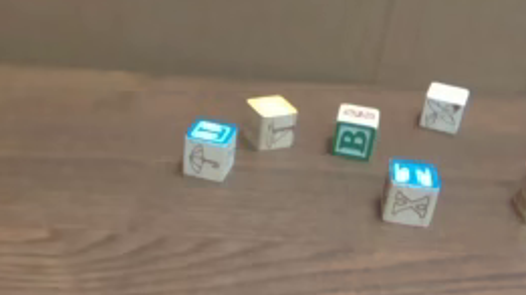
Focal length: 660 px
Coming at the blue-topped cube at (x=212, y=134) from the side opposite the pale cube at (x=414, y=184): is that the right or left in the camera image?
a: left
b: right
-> a
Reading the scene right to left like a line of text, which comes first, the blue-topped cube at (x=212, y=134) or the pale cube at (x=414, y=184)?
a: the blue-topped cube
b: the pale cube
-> b
